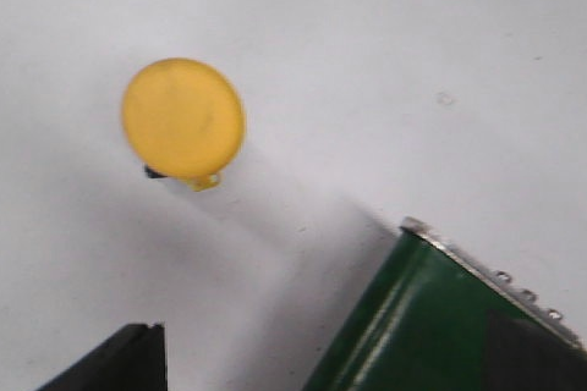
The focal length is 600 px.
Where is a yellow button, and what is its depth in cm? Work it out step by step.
Position in the image: (184, 116)
Edges: (125, 95), (240, 143)
Span in pixels = sqrt((240 - 125)^2 + (143 - 95)^2) = 125 px
Real span ≈ 3.8 cm
Distance from the camera = focal length * real span / span in pixels = 600 * 3.8 / 125 = 18.2 cm
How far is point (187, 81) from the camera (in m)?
0.19
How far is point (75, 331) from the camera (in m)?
0.25
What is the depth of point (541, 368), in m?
0.10
